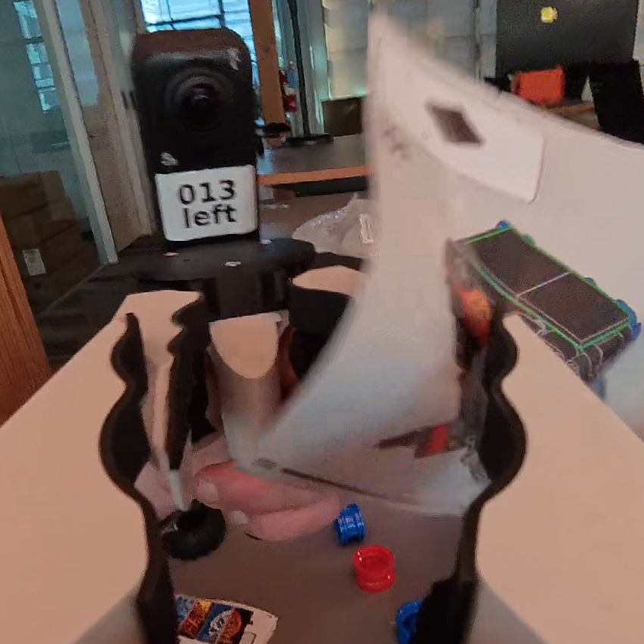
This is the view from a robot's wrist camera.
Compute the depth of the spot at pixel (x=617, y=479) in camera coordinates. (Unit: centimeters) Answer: The spot at pixel (x=617, y=479) sits 8.5 centimeters from the camera.
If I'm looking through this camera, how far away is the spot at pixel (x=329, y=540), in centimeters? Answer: Looking through the camera, the spot at pixel (x=329, y=540) is about 50.3 centimeters away.
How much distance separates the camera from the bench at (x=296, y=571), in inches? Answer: In camera coordinates, the bench at (x=296, y=571) has a depth of 18.6 inches.
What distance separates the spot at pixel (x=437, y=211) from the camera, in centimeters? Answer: The range from the camera to the spot at pixel (x=437, y=211) is 13.7 centimeters.
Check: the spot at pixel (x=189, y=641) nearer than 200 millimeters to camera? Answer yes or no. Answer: No.
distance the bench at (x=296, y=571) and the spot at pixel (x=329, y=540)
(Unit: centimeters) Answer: The spot at pixel (x=329, y=540) lies at a distance from the bench at (x=296, y=571) of about 4.3 centimeters.
